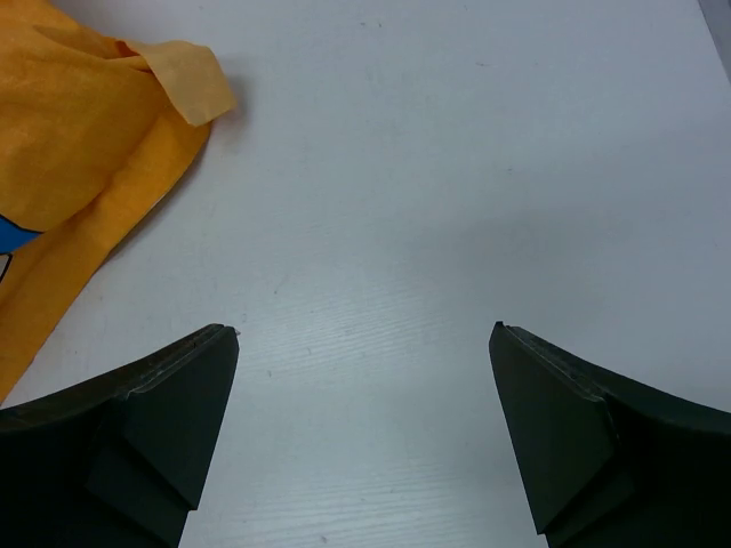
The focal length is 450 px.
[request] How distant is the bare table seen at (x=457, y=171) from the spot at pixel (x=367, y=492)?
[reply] about 247 mm
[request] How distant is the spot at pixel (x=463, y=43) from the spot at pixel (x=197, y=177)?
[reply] about 254 mm
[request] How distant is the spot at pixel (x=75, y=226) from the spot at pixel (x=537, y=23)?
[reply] about 426 mm
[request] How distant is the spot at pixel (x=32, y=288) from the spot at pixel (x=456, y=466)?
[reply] about 377 mm
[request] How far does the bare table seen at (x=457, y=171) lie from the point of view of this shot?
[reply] about 349 mm
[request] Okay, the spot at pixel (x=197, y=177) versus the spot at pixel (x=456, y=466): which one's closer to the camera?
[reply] the spot at pixel (x=456, y=466)
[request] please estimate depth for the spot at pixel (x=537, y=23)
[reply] about 362 mm
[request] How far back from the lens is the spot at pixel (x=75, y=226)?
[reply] about 385 mm
